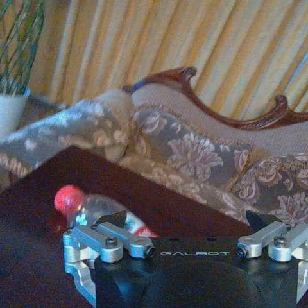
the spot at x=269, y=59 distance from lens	1.80 m
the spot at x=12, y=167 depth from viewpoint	0.76 m
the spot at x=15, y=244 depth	0.27 m
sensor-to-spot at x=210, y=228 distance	0.40 m
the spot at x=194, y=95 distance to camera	1.54 m
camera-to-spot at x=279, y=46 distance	1.75 m
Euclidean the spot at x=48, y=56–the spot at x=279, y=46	1.82 m
